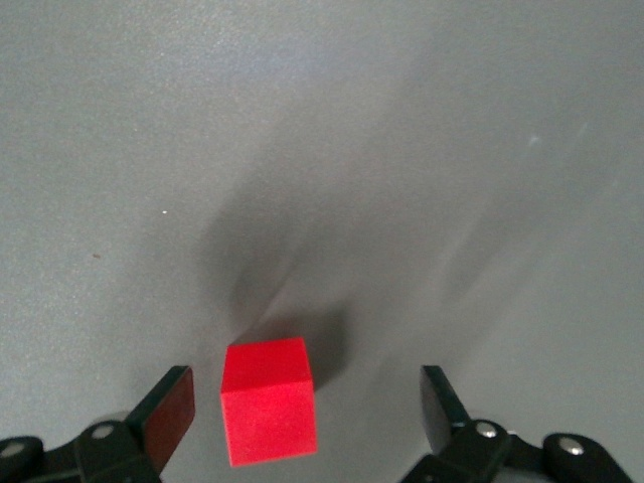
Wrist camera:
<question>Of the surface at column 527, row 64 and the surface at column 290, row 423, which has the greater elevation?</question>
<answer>the surface at column 290, row 423</answer>
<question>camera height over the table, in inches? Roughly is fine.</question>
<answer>6 in</answer>
